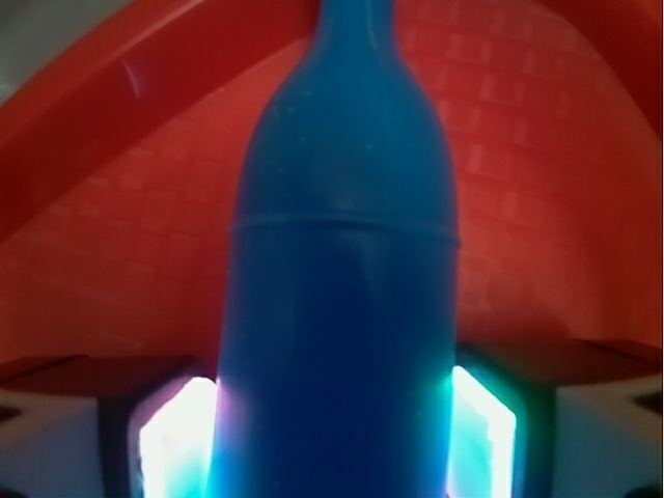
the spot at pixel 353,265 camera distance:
6 centimetres
